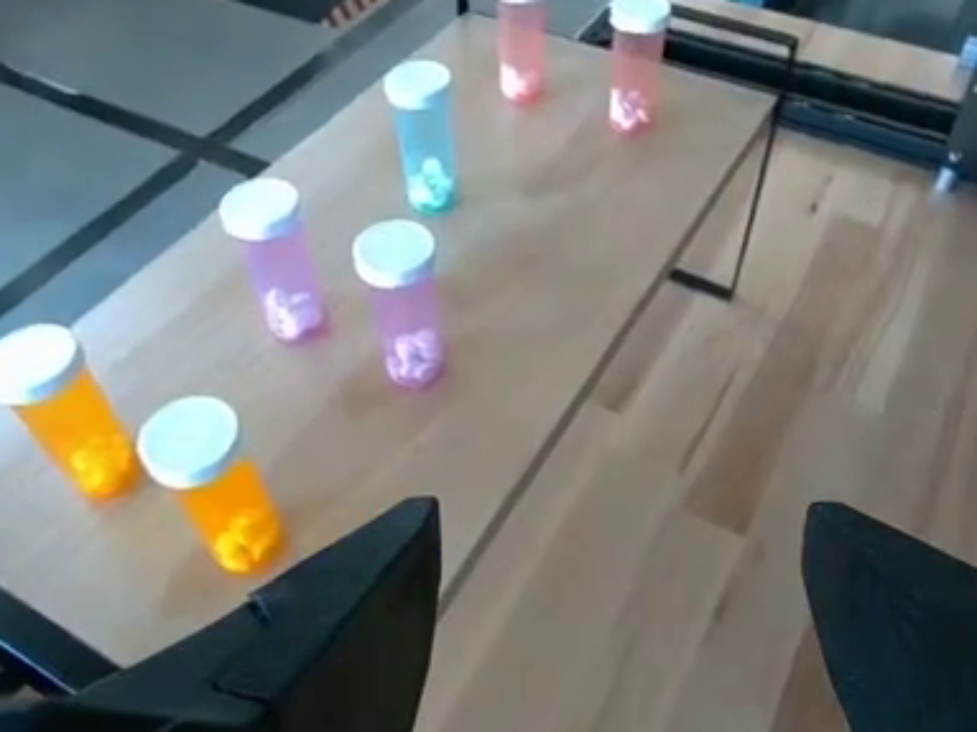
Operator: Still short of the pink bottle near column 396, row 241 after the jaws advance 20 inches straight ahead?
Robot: No.
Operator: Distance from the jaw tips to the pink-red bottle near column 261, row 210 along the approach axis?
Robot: 7.6 inches.
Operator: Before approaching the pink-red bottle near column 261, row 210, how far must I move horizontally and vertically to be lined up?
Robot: 4.6 inches to the left, then 0.7 inches up.
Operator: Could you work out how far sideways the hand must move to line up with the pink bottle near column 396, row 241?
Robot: 2.6 inches to the left.
